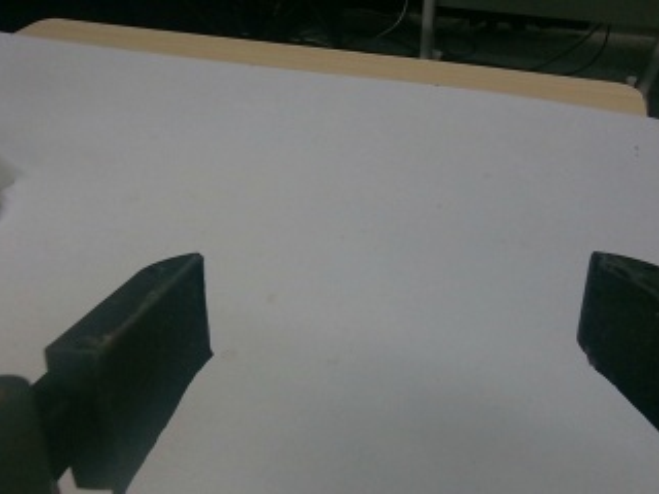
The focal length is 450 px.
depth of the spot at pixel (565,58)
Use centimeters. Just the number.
162.4

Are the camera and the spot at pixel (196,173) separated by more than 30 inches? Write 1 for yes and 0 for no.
0

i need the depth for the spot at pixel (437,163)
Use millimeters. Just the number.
347

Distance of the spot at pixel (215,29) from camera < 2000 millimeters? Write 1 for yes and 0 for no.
1

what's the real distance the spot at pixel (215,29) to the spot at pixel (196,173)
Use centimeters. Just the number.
136.7

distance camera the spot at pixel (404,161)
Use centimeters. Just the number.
35.3

